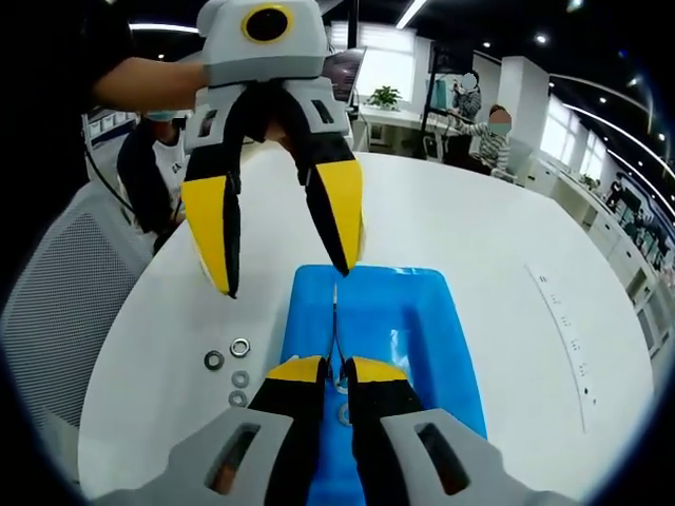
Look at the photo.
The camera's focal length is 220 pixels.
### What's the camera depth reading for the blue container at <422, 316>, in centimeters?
about 19.1 cm

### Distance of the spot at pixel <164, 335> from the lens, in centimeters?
about 16.3 cm

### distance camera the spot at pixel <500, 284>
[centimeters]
about 24.2 cm

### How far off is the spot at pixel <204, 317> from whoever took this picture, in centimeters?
about 18.7 cm

